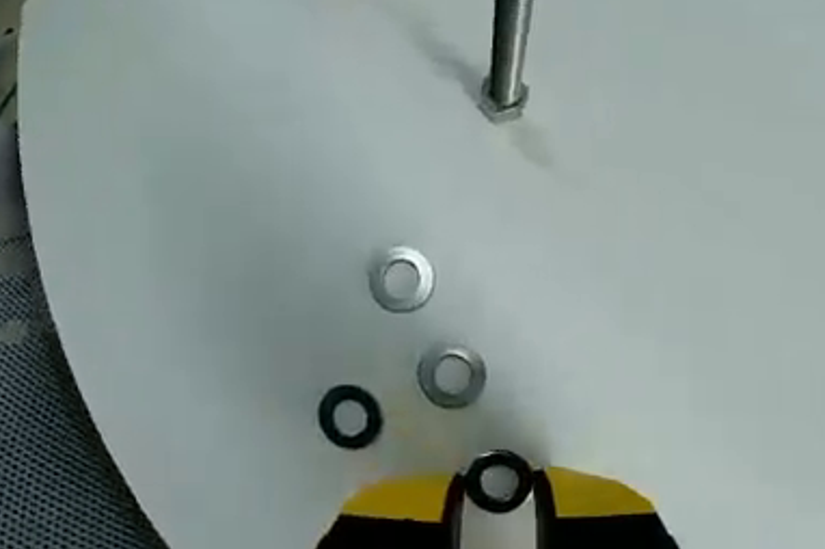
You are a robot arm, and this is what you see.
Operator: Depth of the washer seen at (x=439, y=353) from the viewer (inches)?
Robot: 5.2 in
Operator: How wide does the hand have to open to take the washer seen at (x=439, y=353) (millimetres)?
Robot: 20 mm
